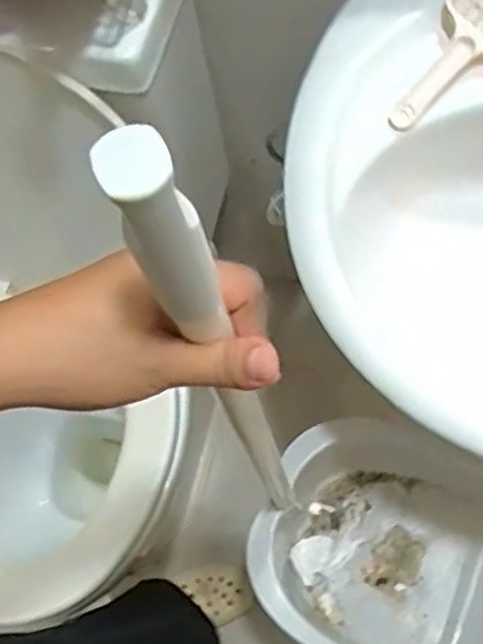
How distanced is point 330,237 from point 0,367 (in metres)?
0.358

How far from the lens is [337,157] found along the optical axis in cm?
60.3

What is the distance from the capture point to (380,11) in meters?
0.634

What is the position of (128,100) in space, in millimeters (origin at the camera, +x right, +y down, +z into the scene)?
(-109, -216, 710)

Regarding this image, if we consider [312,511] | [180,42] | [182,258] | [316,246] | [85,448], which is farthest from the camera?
[85,448]

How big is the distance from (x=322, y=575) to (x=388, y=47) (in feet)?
1.801

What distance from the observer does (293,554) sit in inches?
31.28

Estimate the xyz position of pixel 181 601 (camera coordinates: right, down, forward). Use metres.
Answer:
(-0.089, 0.415, 1.047)

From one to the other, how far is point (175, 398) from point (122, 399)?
23.46 inches

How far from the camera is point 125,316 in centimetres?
27.3

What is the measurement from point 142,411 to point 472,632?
2.140ft

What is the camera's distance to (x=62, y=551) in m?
0.863

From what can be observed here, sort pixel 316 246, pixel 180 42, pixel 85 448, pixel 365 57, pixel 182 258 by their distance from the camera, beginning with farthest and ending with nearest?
pixel 85 448 → pixel 180 42 → pixel 365 57 → pixel 316 246 → pixel 182 258

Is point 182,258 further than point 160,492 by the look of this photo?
No

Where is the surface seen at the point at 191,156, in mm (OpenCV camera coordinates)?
(-56, -188, 822)

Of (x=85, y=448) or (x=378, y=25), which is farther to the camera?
(x=85, y=448)

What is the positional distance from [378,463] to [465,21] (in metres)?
0.483

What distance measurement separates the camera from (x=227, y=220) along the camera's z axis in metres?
1.203

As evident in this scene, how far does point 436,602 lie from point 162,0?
0.678 meters

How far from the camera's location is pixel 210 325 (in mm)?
275

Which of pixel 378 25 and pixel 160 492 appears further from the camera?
pixel 160 492

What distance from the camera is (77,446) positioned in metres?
1.171

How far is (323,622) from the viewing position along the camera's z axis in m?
0.772
